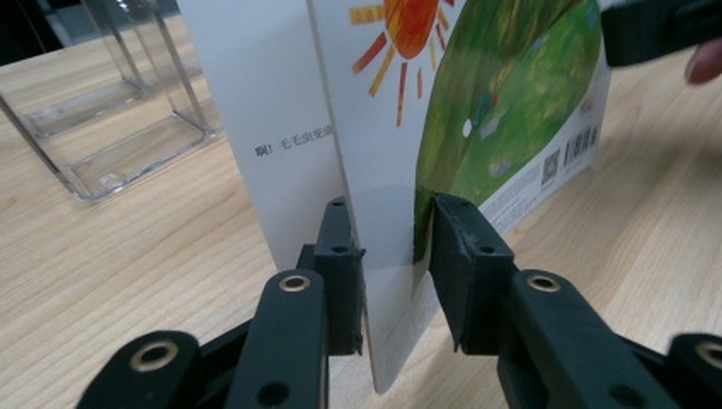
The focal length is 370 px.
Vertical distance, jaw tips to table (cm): 5.3
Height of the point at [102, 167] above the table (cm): 0.0
